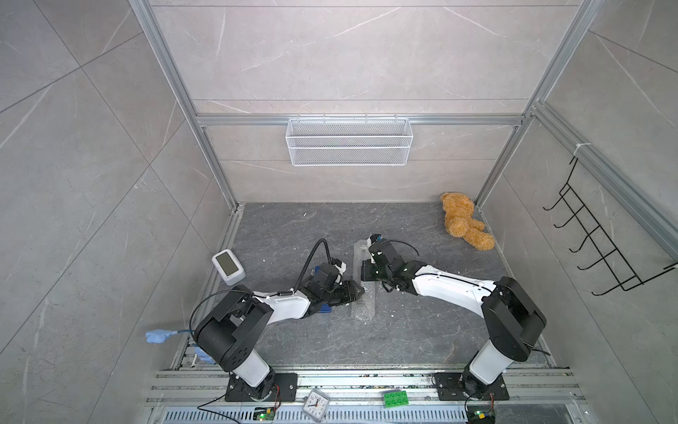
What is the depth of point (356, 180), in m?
1.171
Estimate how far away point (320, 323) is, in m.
0.869
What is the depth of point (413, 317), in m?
0.891
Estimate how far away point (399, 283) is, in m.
0.647
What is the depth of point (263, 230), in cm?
113.3
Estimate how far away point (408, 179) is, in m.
1.170
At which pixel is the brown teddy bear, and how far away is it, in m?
(458, 207), 1.103 m
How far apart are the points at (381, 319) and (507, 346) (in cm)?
45.3
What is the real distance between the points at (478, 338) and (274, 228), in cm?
88.2
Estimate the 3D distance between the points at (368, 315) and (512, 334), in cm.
46.3
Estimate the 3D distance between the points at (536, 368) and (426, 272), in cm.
55.7
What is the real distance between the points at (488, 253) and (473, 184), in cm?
33.0
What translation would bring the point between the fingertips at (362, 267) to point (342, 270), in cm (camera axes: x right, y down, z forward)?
-6.9, 0.6, -3.7
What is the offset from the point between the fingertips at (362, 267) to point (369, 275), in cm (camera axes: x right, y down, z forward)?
1.7, 0.9, -10.0
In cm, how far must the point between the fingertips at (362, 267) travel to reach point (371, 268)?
11.0
